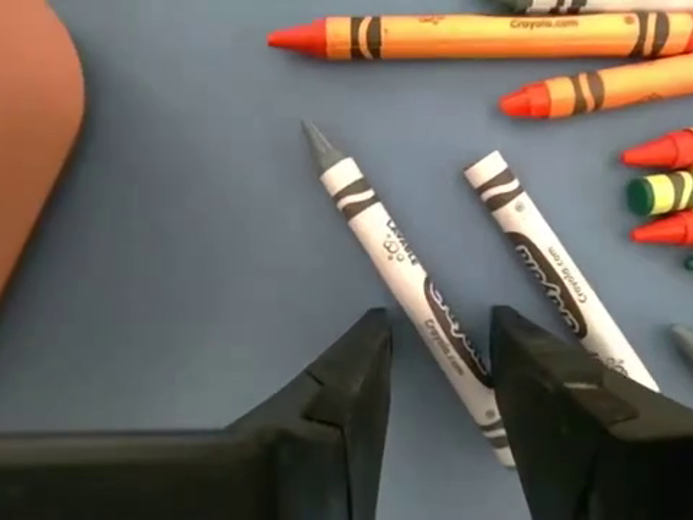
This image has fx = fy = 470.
camera to the spot at (x=158, y=239) distance pls
[A] 0.112 m
[B] 0.169 m

A

How distant is the spot at (x=656, y=55) from the spot at (x=449, y=45)?
[A] 0.024 m
[B] 0.046 m

B

Measure how far the spot at (x=660, y=181) and the spot at (x=552, y=159) are from each other.
[A] 0.023 m
[B] 0.046 m

A

how far away is the spot at (x=656, y=55) from the camera in this shot
[A] 0.207 m
[B] 0.096 m

B

Please tell me the depth of the spot at (x=552, y=159) as seen from the camera.
[A] 0.102 m
[B] 0.048 m

A

camera to the spot at (x=57, y=233) distance pls
[A] 0.059 m
[B] 0.031 m
[C] 0.016 m
[D] 0.114 m

D

Next, the distance between the spot at (x=158, y=239) and the spot at (x=542, y=42).
[A] 0.138 m
[B] 0.202 m
[C] 0.294 m
[D] 0.095 m

D

